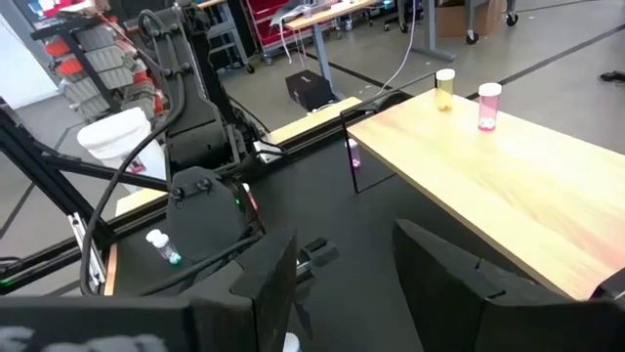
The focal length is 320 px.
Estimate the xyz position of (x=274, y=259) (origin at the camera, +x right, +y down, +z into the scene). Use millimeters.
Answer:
(-9, 19, 74)

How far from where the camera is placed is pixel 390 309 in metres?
0.429

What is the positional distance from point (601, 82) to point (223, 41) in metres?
3.914

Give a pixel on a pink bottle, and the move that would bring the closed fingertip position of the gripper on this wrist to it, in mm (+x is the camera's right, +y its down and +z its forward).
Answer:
[488, 106], offset (227, -116, 316)

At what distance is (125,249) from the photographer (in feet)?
2.174

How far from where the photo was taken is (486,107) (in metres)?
0.427

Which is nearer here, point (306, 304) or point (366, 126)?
point (306, 304)

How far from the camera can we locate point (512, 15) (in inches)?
131.06

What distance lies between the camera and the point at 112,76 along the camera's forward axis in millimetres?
2246

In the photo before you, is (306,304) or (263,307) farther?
(306,304)

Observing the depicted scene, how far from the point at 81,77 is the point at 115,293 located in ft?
7.251

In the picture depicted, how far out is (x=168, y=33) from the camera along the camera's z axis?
384 millimetres

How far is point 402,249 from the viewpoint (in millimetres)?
95

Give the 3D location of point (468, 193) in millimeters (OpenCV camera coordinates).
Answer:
(178, 18, 362)

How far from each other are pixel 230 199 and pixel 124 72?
250.0cm

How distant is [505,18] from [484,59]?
995mm

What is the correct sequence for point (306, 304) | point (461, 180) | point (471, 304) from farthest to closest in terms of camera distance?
point (306, 304)
point (461, 180)
point (471, 304)

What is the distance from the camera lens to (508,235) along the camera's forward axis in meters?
0.306

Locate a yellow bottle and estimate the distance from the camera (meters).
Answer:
(444, 89), 0.500 meters
